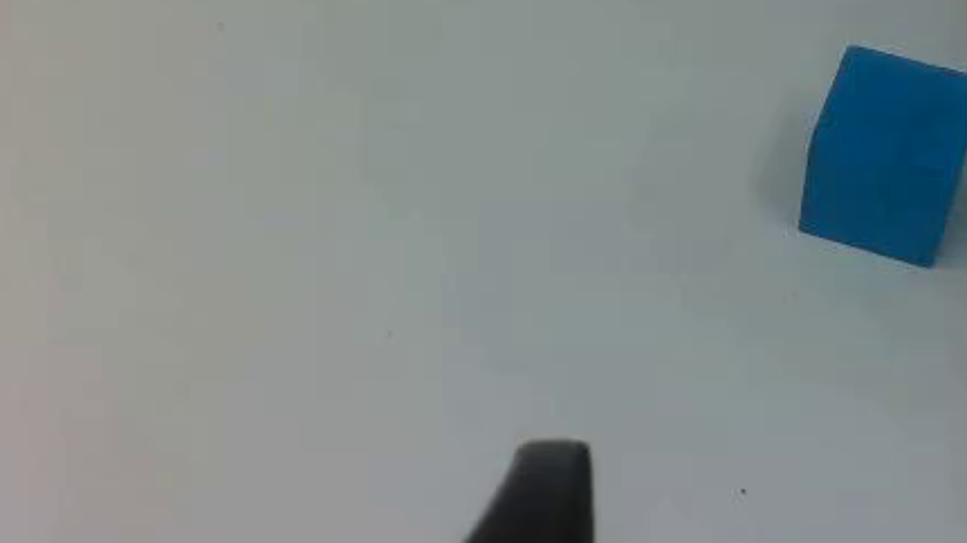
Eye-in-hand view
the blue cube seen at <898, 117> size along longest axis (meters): 0.068
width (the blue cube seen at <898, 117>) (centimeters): 4.8
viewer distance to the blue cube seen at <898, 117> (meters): 0.460
